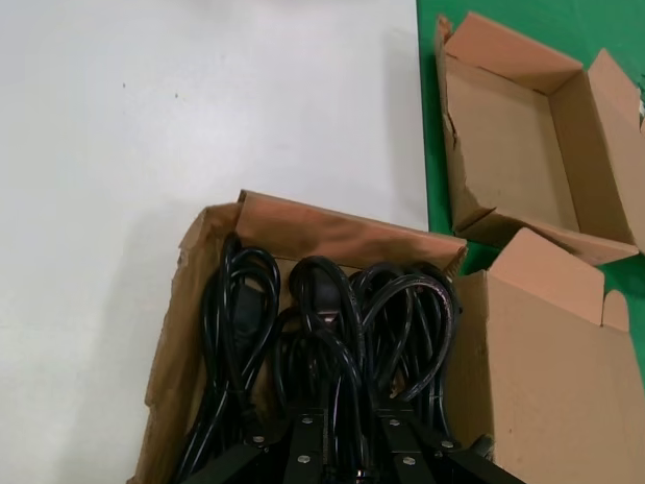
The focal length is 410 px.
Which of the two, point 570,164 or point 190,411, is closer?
point 190,411

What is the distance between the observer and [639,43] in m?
0.698

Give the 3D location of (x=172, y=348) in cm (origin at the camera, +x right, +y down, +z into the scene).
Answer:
(-8.2, 5.9, 22.4)

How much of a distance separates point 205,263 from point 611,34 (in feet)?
2.542

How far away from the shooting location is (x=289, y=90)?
14.78 inches

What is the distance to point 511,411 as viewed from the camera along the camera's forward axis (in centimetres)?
28.0

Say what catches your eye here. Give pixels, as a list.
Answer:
- cords (323, 322)

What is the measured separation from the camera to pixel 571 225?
44.3cm

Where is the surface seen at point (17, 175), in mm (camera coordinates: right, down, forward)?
(-198, -43, 263)

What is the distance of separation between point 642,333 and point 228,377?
434 mm

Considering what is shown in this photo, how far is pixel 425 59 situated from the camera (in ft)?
1.525

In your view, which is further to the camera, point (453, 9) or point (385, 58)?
point (453, 9)

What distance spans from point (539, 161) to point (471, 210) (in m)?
0.184

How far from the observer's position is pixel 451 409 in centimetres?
29.7

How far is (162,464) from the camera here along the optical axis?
0.213 m

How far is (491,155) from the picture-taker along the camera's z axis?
1.423 feet

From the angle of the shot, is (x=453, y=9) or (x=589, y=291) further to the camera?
(x=453, y=9)

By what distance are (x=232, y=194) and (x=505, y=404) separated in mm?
248
